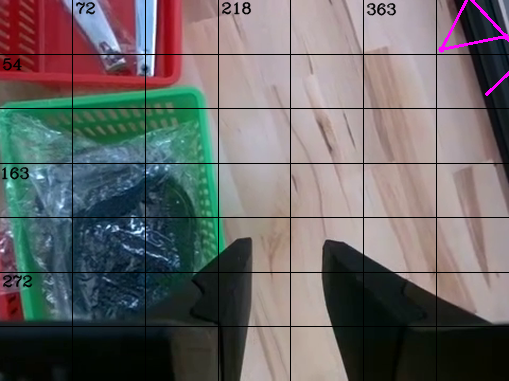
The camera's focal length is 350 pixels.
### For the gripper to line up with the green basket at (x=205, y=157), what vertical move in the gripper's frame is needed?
3 mm up

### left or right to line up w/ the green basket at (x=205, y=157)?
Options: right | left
left

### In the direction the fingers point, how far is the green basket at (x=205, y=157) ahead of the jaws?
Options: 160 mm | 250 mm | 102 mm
102 mm

